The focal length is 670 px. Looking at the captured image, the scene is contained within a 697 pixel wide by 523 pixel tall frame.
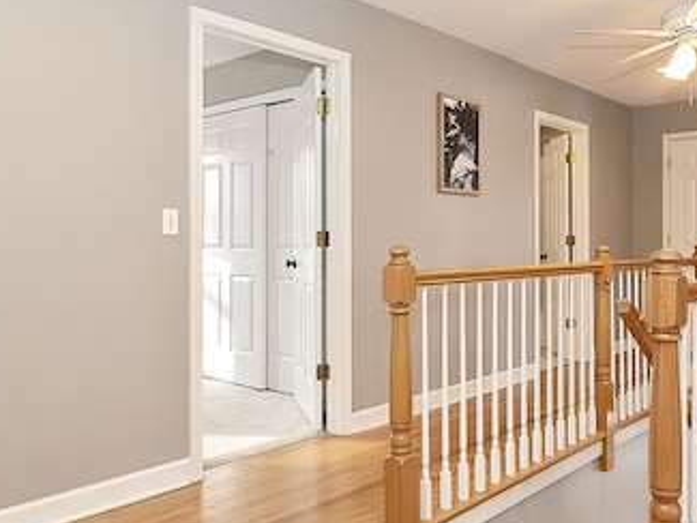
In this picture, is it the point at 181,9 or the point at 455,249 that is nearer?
the point at 181,9

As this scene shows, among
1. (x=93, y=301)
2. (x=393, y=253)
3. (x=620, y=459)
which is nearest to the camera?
(x=393, y=253)

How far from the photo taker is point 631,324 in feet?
6.10

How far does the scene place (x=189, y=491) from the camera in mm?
3029

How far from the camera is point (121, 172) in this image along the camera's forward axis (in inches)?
116

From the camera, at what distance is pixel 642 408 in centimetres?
384

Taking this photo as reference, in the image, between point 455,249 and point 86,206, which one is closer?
point 86,206

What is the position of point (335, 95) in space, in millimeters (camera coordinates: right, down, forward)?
(-50, -899, 3730)

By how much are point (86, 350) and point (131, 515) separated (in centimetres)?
67

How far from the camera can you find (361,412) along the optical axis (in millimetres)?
3805

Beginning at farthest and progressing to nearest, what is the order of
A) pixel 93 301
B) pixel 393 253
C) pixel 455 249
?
pixel 455 249 → pixel 93 301 → pixel 393 253

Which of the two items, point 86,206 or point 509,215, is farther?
point 509,215

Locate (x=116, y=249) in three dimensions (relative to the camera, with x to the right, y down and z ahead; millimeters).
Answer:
(-919, -45, 2932)

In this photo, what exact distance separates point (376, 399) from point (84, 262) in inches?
69.8

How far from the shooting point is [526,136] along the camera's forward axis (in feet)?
16.4

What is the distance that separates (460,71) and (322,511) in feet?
9.75

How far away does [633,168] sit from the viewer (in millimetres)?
6351

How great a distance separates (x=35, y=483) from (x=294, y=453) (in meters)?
1.18

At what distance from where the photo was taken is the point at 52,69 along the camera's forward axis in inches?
109

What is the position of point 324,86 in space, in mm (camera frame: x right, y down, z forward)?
(-108, -954, 3772)

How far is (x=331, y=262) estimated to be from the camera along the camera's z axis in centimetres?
375

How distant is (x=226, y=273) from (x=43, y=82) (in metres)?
2.73

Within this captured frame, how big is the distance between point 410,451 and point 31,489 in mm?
1421
